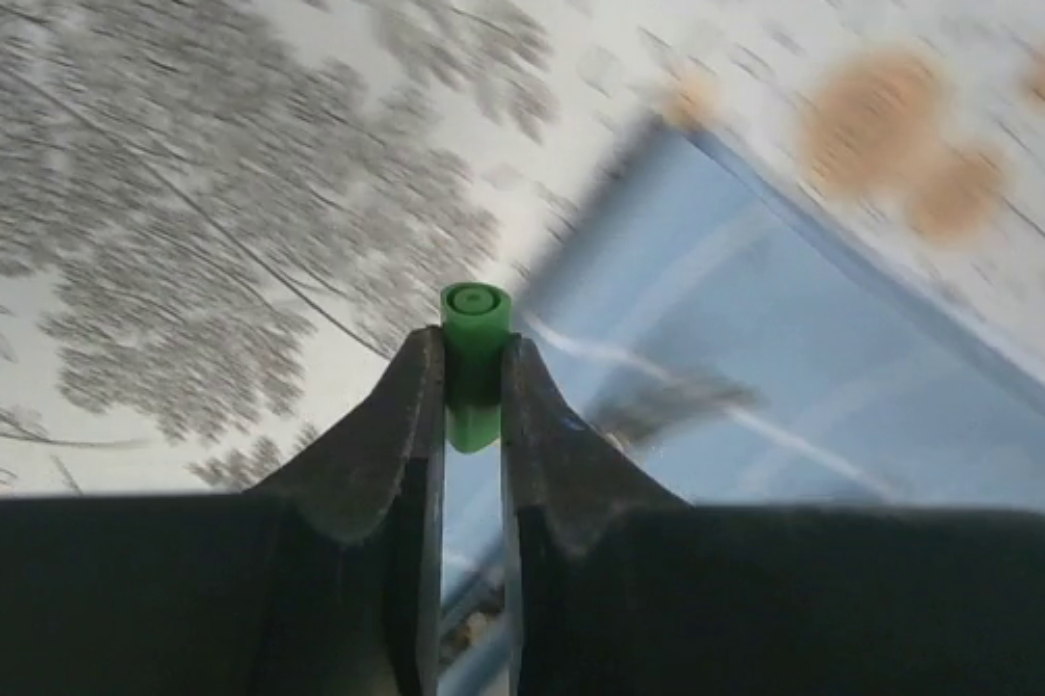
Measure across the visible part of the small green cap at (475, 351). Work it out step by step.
Actual size ≈ 3.0 cm
Edges: (475, 283), (475, 449)
Apparent size = 449 - 283 = 166 px
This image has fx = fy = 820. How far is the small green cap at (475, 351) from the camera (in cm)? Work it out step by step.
Distance from the camera = focal length * actual size / apparent size = 820 * 3.0 / 166 = 14.8 cm
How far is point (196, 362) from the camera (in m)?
0.19
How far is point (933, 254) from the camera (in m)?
0.23
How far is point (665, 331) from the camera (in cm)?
20.8
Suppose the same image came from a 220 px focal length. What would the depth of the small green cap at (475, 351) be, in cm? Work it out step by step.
Distance from the camera = focal length * actual size / apparent size = 220 * 3.0 / 166 = 4.0 cm
